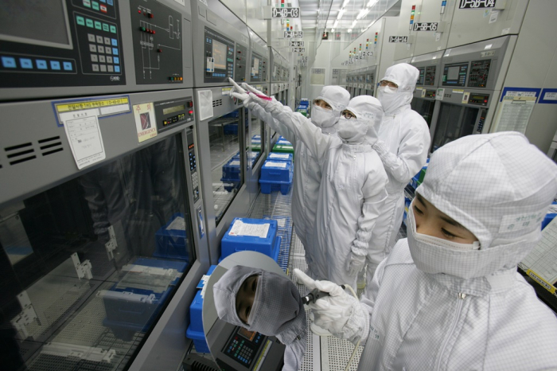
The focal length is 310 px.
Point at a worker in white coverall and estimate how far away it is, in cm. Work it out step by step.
Location: (396, 157)
Edges: (371, 281), (407, 64)
Size in pixels = √((407 - 371)² + (281 - 64)²) = 220 px
Actual size ≈ 123.2 cm
Depth = focal length × actual size / size in pixels = 310 × 123.2 / 220 = 173.6 cm
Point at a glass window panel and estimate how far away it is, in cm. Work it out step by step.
Location: (225, 161)
Edges: (217, 224), (227, 114)
Size in pixels = √((227 - 217)² + (224 - 114)²) = 110 px
Actual size ≈ 63.4 cm
Depth = focal length × actual size / size in pixels = 310 × 63.4 / 110 = 178.7 cm
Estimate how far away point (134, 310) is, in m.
0.94
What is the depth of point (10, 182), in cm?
54.0
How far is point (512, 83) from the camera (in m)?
1.44
